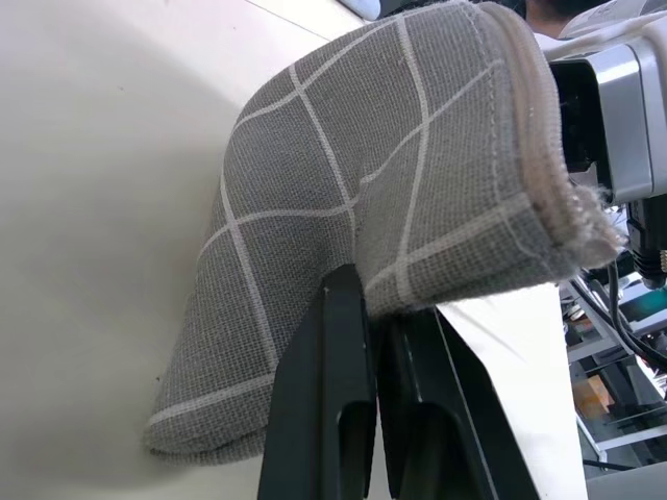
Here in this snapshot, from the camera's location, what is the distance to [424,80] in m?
0.091

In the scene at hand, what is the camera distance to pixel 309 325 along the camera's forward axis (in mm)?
67

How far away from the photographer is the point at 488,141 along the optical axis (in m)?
0.065

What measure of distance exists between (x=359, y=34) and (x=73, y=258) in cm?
9.4

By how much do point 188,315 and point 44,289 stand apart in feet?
0.102

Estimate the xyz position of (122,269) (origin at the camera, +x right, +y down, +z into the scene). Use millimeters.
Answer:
(-52, 4, 101)

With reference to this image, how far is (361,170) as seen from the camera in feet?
0.357

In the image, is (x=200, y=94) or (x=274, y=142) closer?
(x=274, y=142)

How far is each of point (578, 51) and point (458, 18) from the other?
60 mm

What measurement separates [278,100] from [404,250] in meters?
0.079

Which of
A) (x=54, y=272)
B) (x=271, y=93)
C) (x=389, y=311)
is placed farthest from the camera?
(x=271, y=93)

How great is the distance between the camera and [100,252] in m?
0.100

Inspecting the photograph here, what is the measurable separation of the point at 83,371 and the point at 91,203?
0.045 metres

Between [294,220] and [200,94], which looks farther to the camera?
[200,94]

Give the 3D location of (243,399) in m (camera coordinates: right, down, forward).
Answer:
(-0.018, 0.030, 0.083)

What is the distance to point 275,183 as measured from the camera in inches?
4.42

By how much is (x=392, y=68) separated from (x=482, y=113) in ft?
0.129

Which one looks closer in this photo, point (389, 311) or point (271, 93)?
point (389, 311)

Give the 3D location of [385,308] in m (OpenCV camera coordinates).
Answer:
(0.009, 0.009, 0.068)

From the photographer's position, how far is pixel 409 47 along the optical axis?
99mm

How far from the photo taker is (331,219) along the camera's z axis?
4.26 inches

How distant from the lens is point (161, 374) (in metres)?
0.090

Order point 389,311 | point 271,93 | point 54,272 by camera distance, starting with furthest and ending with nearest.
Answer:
point 271,93
point 54,272
point 389,311
